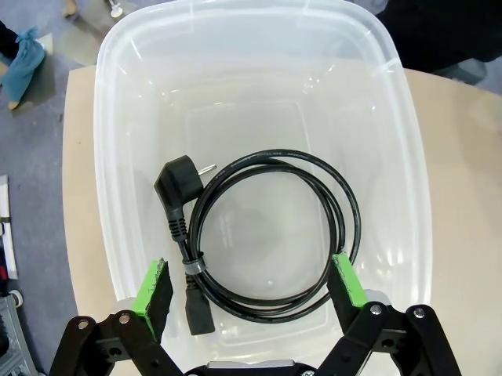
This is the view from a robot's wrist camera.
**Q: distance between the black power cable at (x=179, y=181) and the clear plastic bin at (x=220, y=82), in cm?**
10.6 centimeters

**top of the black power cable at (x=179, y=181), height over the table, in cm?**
5.3 centimeters

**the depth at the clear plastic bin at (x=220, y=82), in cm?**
25.5 centimeters

